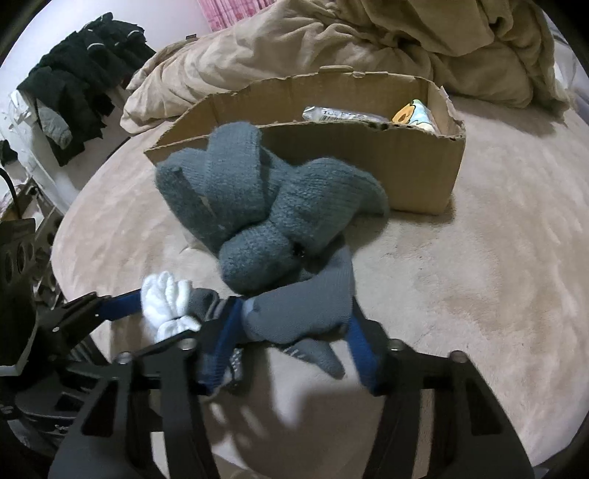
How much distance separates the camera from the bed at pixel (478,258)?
0.110 meters.
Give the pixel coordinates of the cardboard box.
(423,166)
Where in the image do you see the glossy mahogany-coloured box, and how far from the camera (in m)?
Not in the image.
